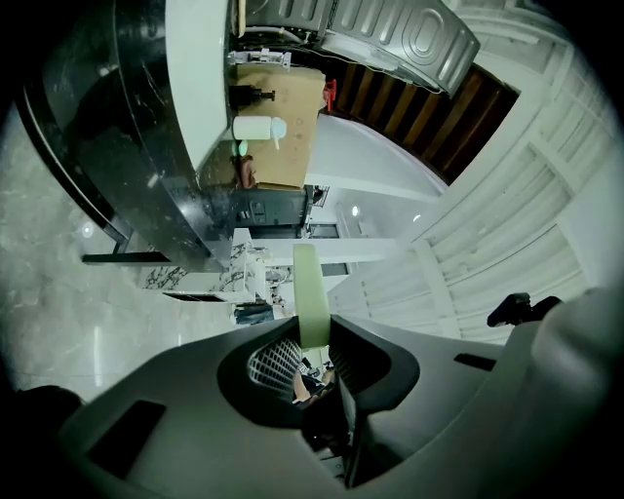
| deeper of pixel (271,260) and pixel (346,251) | pixel (346,251) |
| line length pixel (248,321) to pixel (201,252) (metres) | 3.23 |
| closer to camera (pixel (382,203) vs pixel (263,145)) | pixel (263,145) |
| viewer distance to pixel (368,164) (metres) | 1.26 |
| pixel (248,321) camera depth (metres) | 2.85 |
